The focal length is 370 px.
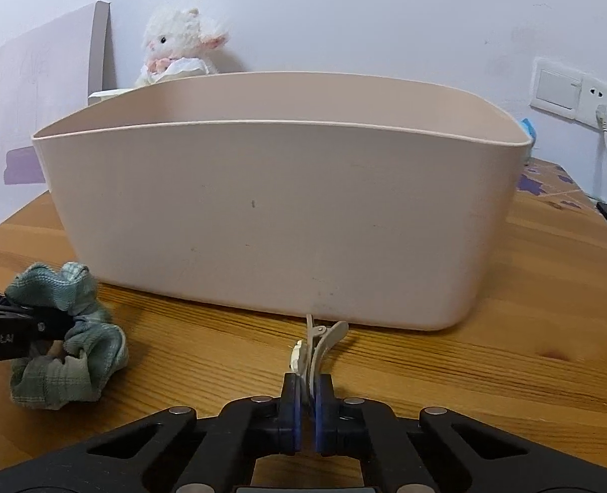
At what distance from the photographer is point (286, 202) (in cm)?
16.0

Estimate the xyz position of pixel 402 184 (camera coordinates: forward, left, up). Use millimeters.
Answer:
(145, -39, 26)

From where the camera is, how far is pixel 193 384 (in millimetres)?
176

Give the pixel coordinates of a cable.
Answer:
(603, 117)

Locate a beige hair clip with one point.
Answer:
(316, 346)

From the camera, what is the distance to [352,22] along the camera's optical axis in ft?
1.71

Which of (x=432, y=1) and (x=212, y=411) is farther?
(x=432, y=1)

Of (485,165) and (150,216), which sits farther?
(150,216)

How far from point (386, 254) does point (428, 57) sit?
49.6 centimetres

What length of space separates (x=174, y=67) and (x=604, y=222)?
62.8cm

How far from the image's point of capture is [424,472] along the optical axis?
0.190 feet

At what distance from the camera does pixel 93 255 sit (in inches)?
8.61

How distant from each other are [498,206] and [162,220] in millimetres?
160

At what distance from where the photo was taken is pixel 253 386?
175 mm

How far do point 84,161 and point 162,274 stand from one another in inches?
3.19

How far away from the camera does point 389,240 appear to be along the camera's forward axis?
16.2 centimetres

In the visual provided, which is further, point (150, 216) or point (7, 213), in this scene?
point (7, 213)

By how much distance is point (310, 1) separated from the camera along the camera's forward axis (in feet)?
1.70

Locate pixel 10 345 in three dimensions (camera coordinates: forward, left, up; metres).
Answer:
(0.123, 0.130, -0.038)
